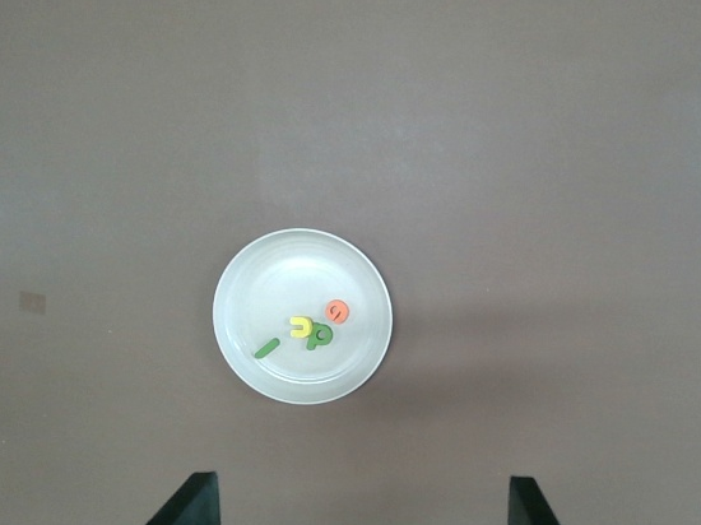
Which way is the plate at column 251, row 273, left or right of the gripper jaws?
Left
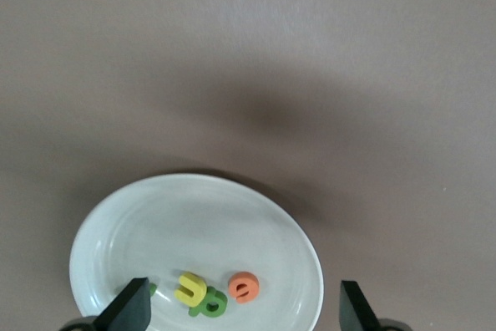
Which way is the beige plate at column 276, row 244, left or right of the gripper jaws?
Right
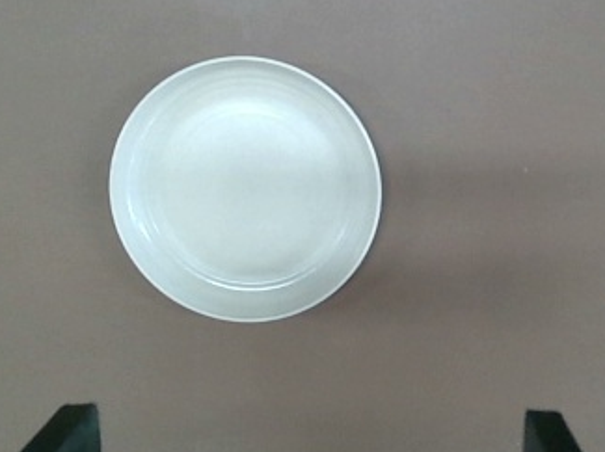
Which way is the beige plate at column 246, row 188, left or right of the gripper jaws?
Left
